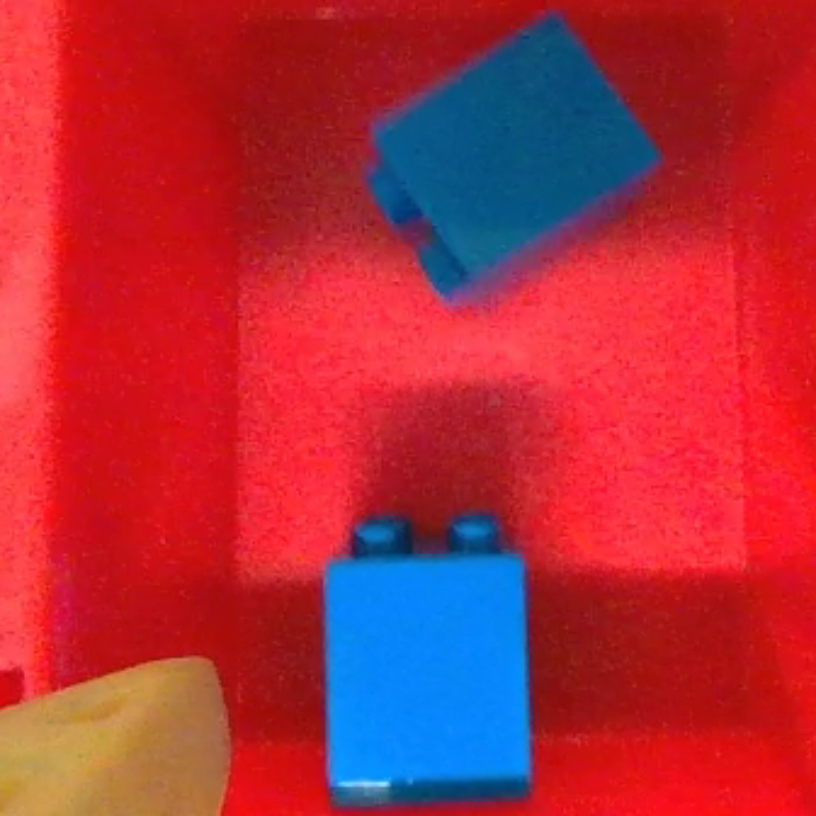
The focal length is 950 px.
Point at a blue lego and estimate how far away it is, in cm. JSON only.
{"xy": [426, 630], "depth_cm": 14.9}
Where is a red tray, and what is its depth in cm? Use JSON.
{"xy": [81, 18], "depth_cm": 11.7}
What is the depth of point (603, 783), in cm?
16.0
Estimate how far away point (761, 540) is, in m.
0.173
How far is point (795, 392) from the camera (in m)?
0.154
